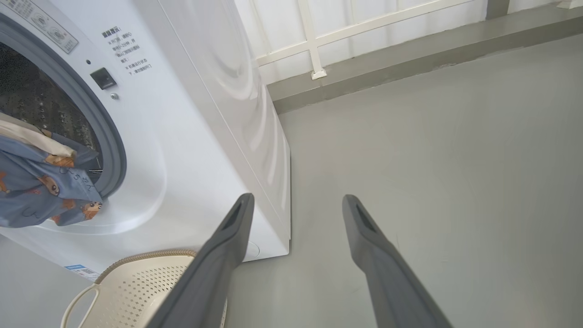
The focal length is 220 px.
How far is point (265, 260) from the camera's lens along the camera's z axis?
0.521m

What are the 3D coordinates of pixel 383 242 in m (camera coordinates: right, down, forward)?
(0.032, 0.027, 0.077)

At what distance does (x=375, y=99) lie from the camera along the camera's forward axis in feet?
2.940

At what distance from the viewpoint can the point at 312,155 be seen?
0.759m

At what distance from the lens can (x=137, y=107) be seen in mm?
277

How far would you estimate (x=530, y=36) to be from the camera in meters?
0.813

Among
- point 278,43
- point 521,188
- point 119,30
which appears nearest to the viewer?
point 119,30

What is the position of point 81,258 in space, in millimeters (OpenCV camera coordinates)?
(-489, 225, 508)

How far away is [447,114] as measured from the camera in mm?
692

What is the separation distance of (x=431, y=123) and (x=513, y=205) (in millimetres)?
328

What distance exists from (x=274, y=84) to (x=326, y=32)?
33.5 cm

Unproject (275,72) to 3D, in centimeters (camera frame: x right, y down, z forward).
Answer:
(-7.1, -43.8, 109.1)

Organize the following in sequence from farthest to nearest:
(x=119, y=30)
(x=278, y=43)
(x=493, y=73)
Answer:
(x=278, y=43)
(x=493, y=73)
(x=119, y=30)

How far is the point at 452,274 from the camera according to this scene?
1.250 feet

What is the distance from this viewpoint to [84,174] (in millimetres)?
369

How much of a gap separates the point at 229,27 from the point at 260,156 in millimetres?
266

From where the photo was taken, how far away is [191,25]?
291mm

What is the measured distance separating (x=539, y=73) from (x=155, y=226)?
1.183m

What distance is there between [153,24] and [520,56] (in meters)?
1.192

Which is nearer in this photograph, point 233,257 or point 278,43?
point 233,257

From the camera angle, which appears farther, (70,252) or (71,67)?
(70,252)

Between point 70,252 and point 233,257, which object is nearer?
point 233,257

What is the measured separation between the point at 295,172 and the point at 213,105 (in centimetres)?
43.8
